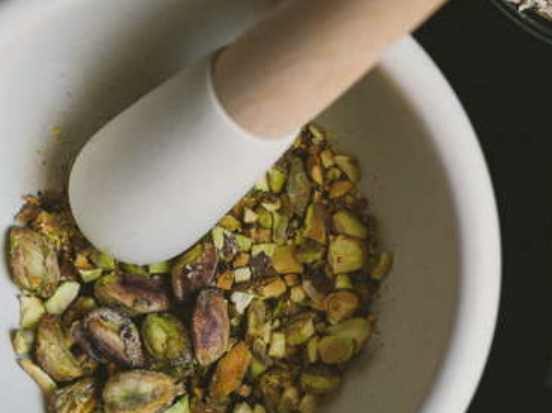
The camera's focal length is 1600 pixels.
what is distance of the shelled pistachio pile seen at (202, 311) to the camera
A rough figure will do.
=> It's about 40 centimeters away.
